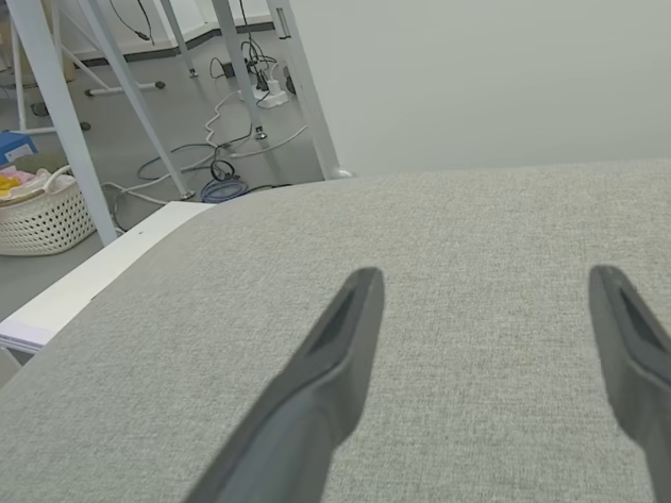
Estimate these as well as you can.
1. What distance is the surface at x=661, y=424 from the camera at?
About 64mm.
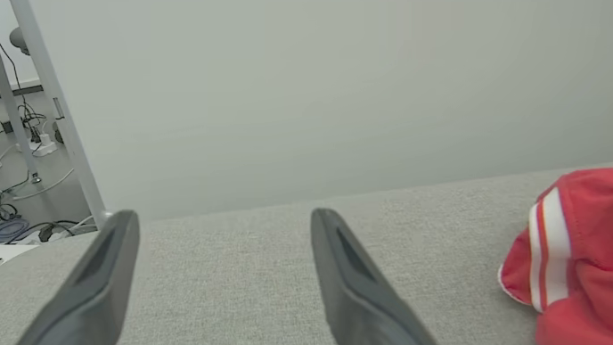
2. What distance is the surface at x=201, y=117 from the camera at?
About 645mm.
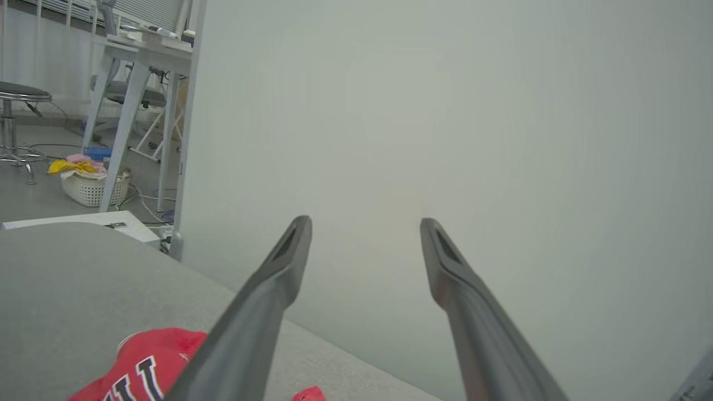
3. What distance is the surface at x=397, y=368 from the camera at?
About 609mm.
